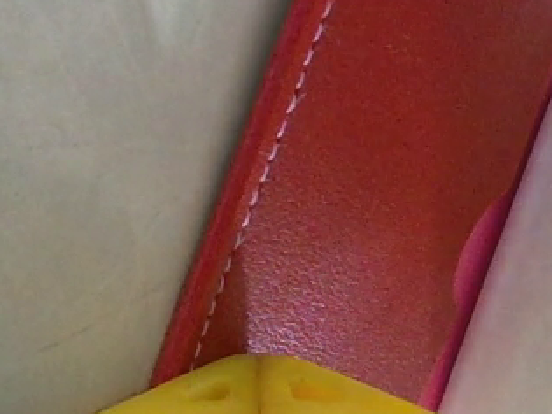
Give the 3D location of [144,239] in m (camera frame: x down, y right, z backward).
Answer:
(0.004, -0.015, -0.078)

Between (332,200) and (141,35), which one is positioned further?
(332,200)

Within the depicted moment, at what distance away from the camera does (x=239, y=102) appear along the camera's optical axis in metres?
0.08

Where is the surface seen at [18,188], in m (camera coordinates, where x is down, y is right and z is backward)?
(-0.002, -0.024, -0.064)

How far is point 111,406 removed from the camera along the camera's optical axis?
0.08m

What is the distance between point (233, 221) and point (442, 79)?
0.129ft

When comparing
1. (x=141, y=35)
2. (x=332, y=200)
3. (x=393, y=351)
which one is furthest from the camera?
(x=393, y=351)

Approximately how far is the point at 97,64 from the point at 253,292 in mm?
37

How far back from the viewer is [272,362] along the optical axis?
3.50 inches

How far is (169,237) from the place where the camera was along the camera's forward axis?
80 mm

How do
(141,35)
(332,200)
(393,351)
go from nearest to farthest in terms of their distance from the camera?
(141,35) < (332,200) < (393,351)

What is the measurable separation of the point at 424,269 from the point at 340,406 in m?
0.04

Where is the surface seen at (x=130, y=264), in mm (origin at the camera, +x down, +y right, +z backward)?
(6, -16, -77)

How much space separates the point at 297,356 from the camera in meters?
0.10

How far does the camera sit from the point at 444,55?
97mm

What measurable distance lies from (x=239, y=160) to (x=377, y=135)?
0.072ft

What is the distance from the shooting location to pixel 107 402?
83 millimetres

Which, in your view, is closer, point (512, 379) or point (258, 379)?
point (258, 379)

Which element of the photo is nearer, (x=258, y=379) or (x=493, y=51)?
(x=258, y=379)

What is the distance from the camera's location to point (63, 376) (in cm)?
7.6

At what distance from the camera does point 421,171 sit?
104mm
